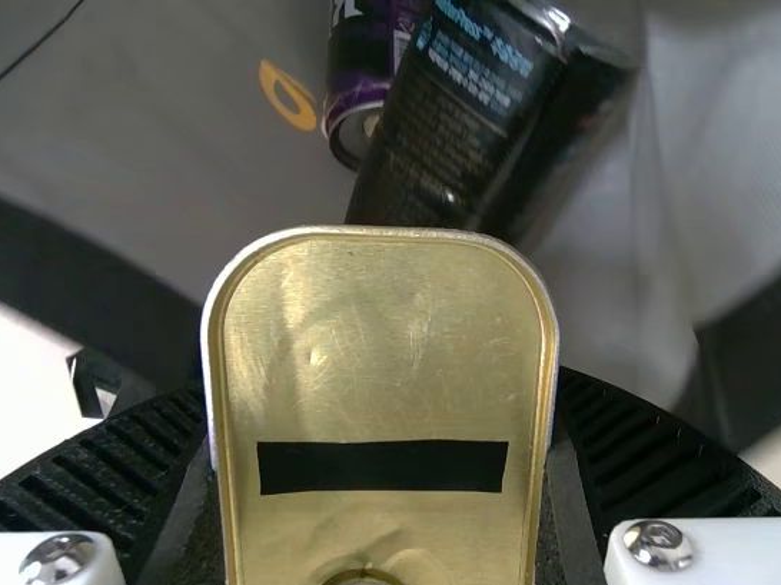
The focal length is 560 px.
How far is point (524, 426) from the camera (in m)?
0.093
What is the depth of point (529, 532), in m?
0.096
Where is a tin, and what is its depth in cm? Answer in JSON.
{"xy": [381, 361], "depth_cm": 9.0}
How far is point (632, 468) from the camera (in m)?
0.084
